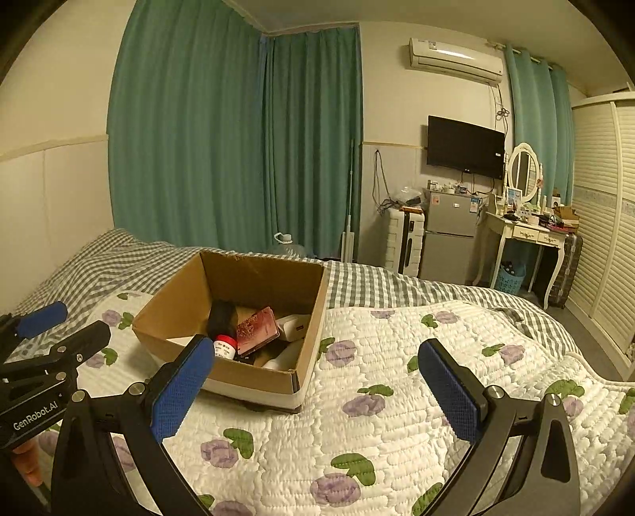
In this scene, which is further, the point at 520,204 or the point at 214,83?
the point at 520,204

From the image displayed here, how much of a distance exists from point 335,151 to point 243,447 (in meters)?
2.218

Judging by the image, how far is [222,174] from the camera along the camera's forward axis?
1595 mm

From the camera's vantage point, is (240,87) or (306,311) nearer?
(306,311)

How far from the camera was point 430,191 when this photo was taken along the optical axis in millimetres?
1581

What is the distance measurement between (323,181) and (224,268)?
191.9 centimetres

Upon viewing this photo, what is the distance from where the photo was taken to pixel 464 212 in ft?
5.022

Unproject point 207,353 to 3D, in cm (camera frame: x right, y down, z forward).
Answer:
(-4.8, 3.8, 9.5)

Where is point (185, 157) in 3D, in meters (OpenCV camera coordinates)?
(-0.785, -0.652, 1.209)

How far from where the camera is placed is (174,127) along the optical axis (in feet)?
3.498

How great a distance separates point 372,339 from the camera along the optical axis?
0.362 m

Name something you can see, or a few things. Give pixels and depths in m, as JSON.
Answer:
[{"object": "floral quilt", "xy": [397, 397], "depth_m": 0.248}, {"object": "dressing table", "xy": [524, 233], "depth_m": 1.335}, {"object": "open cardboard box", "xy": [175, 301], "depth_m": 0.324}, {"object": "red-capped white jar", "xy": [224, 344], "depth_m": 0.316}, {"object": "fridge", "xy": [451, 233], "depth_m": 1.608}, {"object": "white power bank", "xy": [292, 326], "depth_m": 0.328}]

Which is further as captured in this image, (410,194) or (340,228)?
(340,228)

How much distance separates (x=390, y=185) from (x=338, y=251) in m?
0.793

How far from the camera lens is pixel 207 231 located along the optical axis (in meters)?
1.520

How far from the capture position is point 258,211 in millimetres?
2242

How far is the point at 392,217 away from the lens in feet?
5.405

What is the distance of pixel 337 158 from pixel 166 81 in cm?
156.3
